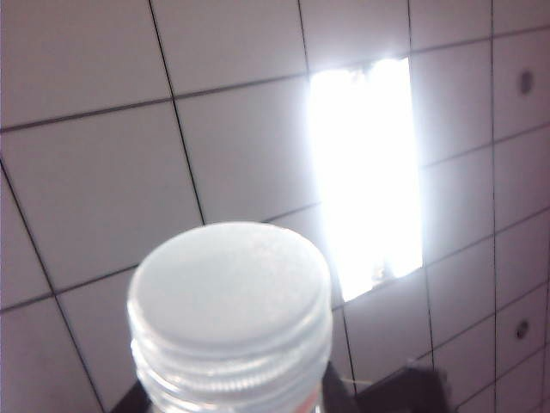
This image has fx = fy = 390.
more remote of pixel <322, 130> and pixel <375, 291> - pixel <375, 291>
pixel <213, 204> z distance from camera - 1.61 m
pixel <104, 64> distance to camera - 1.34 m
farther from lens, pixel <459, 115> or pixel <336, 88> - pixel <459, 115>
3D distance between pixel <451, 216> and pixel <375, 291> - 0.62 m
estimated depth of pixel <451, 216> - 2.22 m
